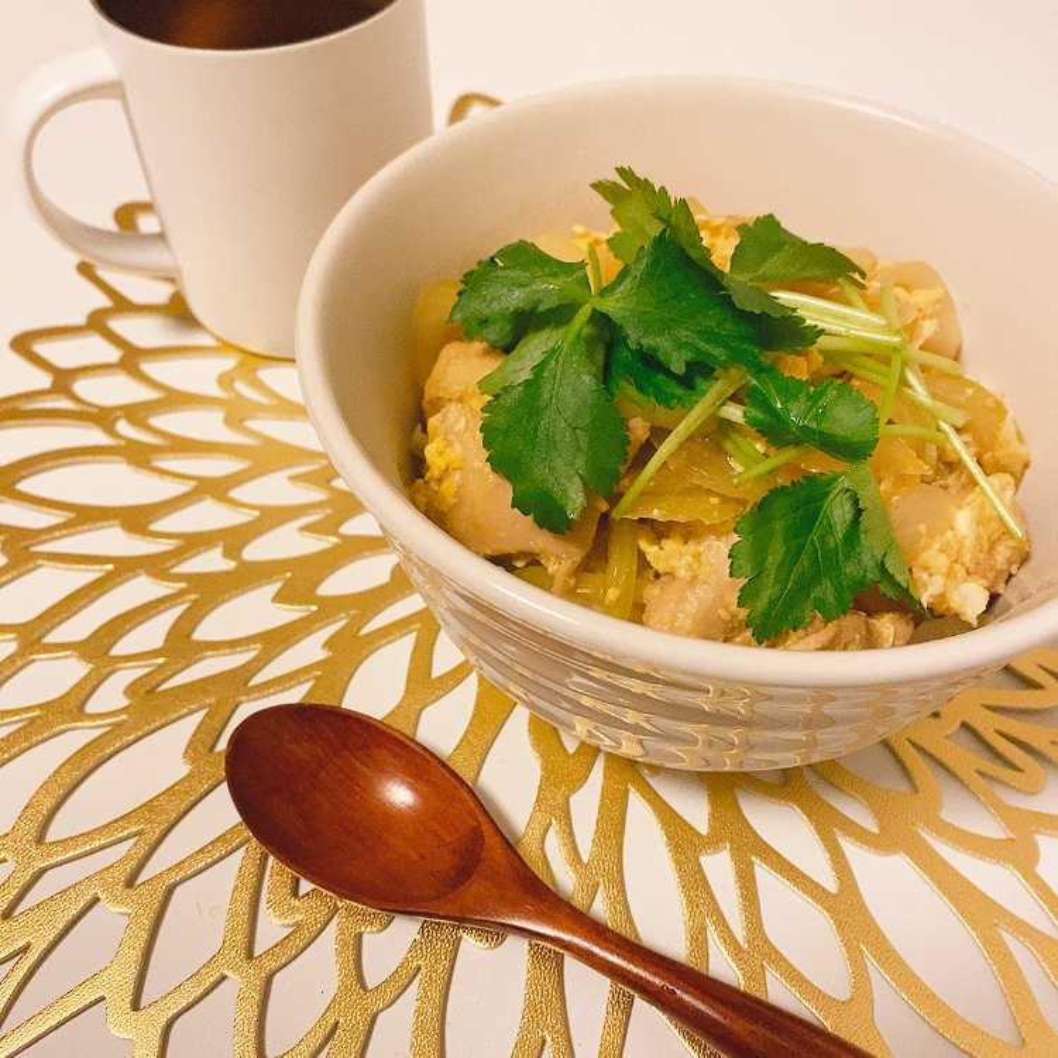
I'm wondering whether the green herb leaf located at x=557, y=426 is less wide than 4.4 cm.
Yes.

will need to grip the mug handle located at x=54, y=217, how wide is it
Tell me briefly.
Around 3.4 cm across.

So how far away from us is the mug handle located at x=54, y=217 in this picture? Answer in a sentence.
Its depth is about 38.0 cm.

